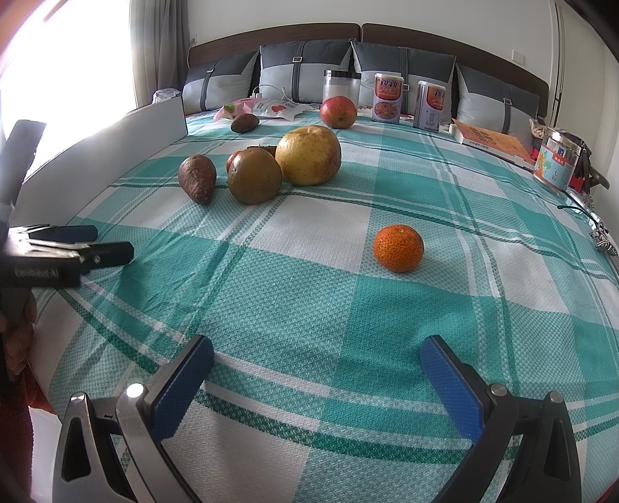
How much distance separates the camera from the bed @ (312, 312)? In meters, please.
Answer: 0.122 m or so.
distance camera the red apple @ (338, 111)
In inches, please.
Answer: It's 15.0 in away.
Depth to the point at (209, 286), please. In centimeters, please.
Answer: The camera is 13.5 cm from the point at (209, 286).
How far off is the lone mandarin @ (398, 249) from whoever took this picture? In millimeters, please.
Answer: It's 133 mm away.
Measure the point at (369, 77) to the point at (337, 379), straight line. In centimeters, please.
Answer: Looks like 139.2 cm.
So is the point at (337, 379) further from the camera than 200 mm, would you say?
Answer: no
